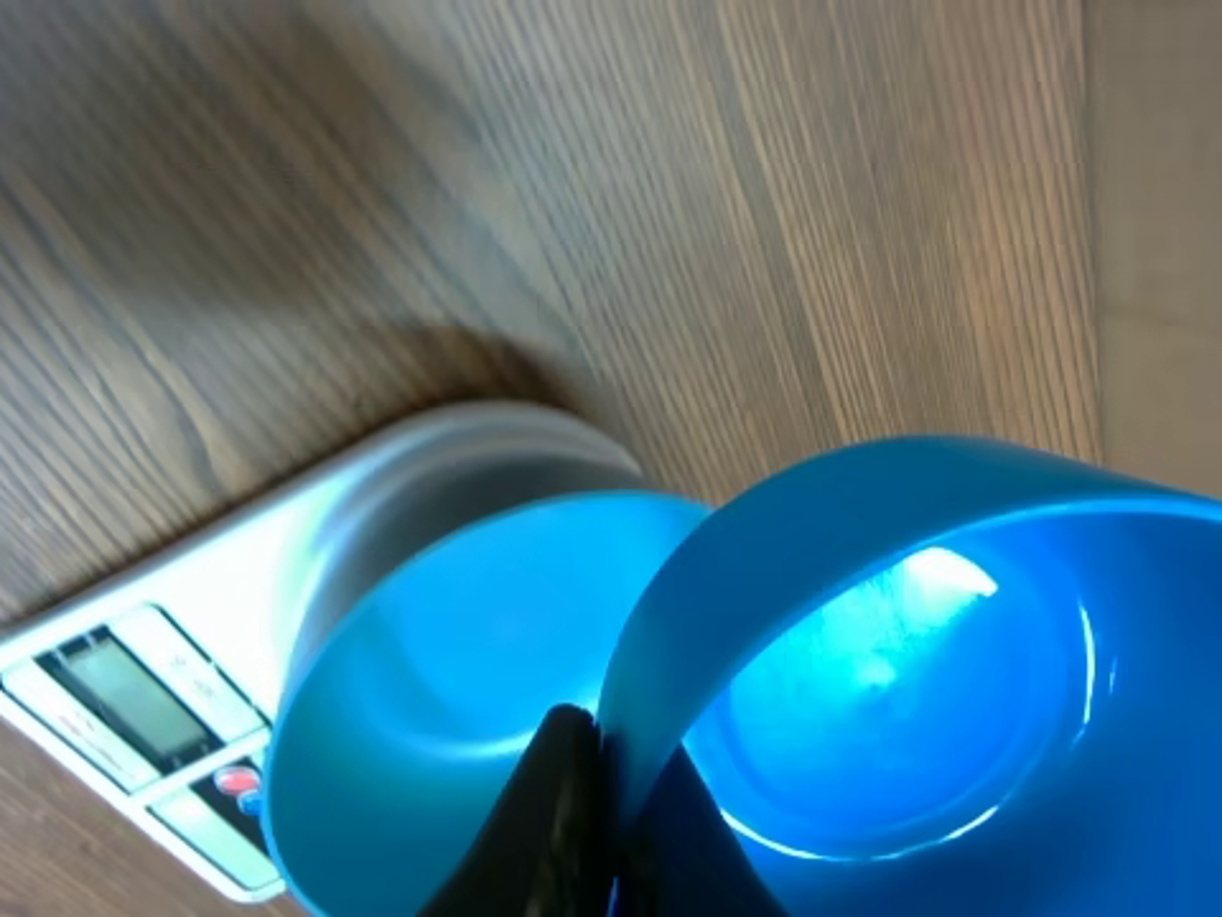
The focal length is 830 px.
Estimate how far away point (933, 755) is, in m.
0.12
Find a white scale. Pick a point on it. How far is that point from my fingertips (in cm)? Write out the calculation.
Where the fingertips would meet: at (613, 753), depth ≈ 9.5 cm
White scale: at (136, 678), depth ≈ 26.8 cm
Ahead = object depth − fingertip depth = 26.8 − 9.5 = 17.3 cm
Right of the fingertips ≈ -15.8 cm
Down from the fingertips ≈ 3.8 cm
Straight-line distance = √(ahead² + right² + down²) = √(17.3² + (-15.8)² + 3.8²) = 23.7 cm
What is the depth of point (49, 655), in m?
0.26
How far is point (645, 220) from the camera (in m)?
0.30
